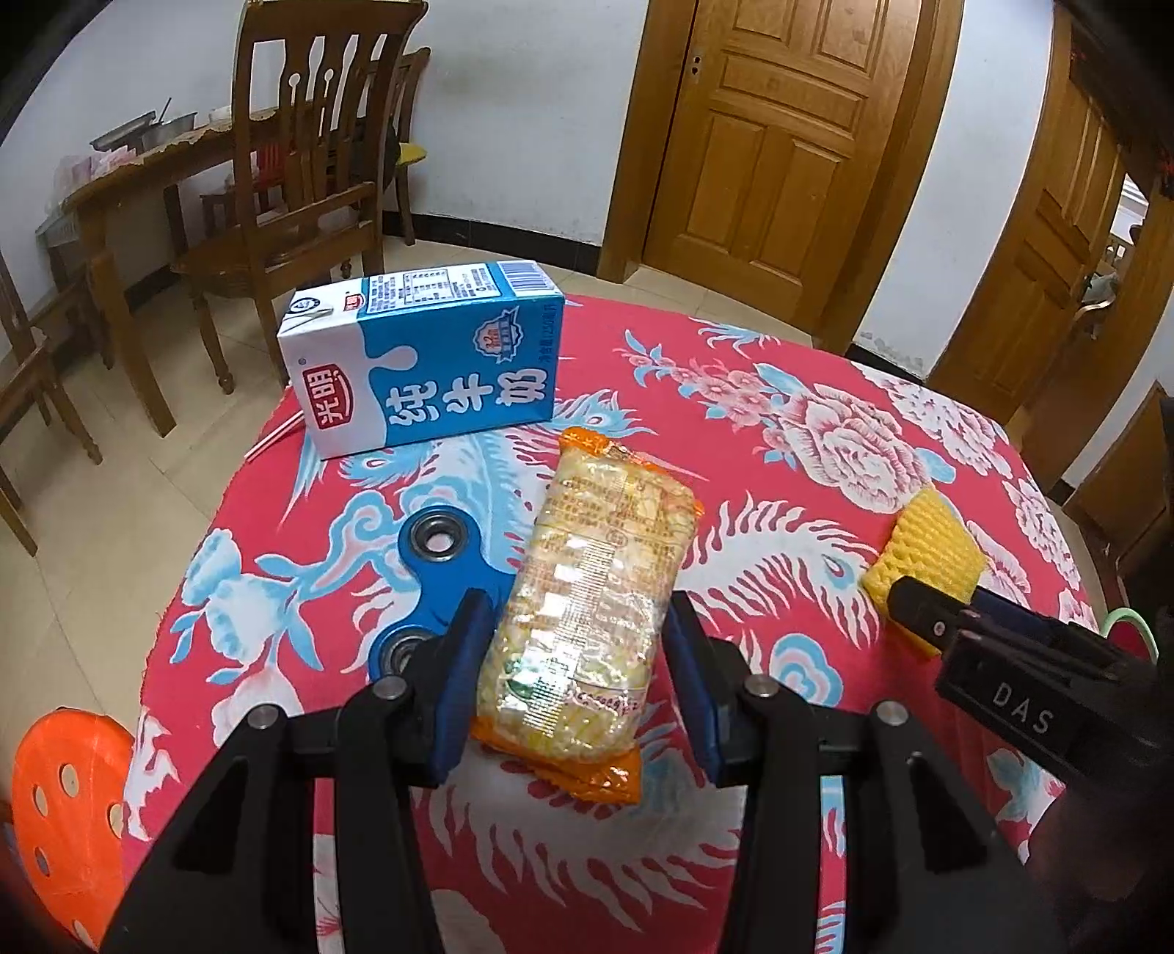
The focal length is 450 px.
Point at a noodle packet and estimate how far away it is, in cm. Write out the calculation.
Pixel: (588, 588)
Edge pixels: (509, 598), (661, 630)
Apparent size = √((661 − 509)² + (630 − 598)²) = 155 px
True size ≈ 3.8 cm
Distance from the camera = focal length × true size ÷ apparent size = 450 × 3.8 ÷ 155 = 11.0 cm
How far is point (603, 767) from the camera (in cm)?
9.4
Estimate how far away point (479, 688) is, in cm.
9.7
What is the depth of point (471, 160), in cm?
140.9
